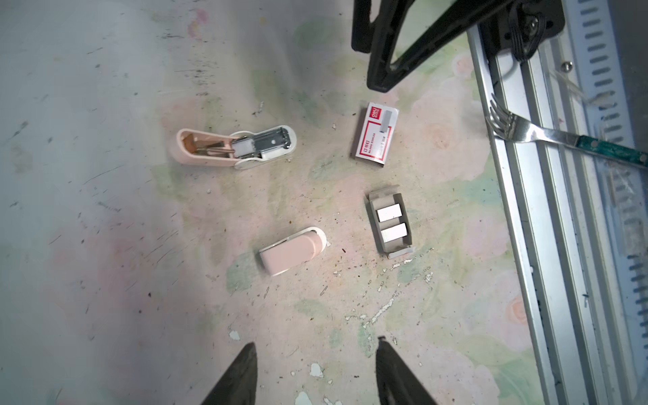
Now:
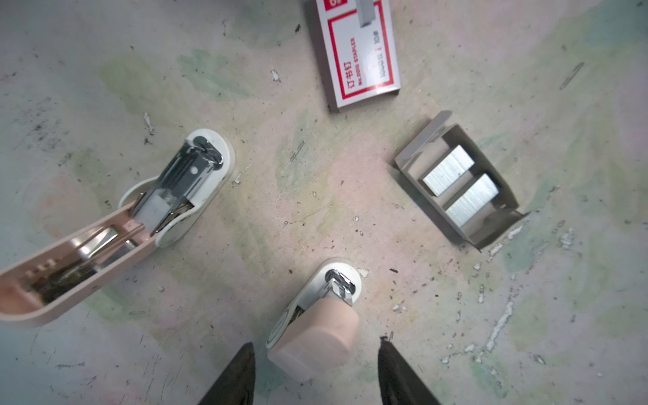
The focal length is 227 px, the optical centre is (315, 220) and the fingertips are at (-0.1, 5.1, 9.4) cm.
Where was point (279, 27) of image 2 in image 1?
[346, 109]
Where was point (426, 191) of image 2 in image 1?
[376, 217]
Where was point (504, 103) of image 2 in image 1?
[424, 198]
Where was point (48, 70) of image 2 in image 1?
[225, 52]
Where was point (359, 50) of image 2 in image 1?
[375, 139]
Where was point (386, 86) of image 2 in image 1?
[379, 160]
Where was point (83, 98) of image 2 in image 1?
[234, 75]
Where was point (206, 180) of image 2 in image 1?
[276, 150]
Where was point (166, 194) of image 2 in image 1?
[253, 144]
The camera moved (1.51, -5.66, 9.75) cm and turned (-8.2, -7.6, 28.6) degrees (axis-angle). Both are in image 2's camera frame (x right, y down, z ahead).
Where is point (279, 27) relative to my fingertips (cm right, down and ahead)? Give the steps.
In image 1: (346, 109)
Lens distortion: small, but non-square pixels can throw off triangulation
Depth ≈ 11.5 cm
Right of the camera ≈ -1.8 cm
Down from the camera ≈ -9.1 cm
Offset = (right, down, depth) - fingertips = (-1.8, -9.1, 11.5) - (-0.1, 5.1, 9.4) = (-1.7, -14.2, 2.1) cm
Between the fingers? no
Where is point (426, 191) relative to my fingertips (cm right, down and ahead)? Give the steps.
In image 1: (376, 217)
Lens distortion: small
Without the rotation = (376, 217) rotated by (8.2, 7.6, -28.6) degrees = (392, 146)
Disparity in y = 146 - 191 = -45 px
Pixels from centre = 146 - 220 = -74 px
Depth = (focal length * move down - pixels from centre * move ahead) / disparity = (227 * (-5.66) - (-74) * 9.75) / (-45) = (-1284.82 - (-721.5)) / (-45) = -563.32 / (-45) = 12.5 cm
Right of the camera = (x - centre x) * depth / focal length = (426 - 315) * 12.5 / 227 = 6.1 cm
Down from the camera = (y - centre y) * depth / focal length = (191 - 220) * 12.5 / 227 = -1.6 cm
Offset = (right, down, depth) - fingertips = (6.1, -1.6, 12.5) - (-0.1, 5.1, 9.4) = (6.2, -6.7, 3.1) cm
Between the fingers? no
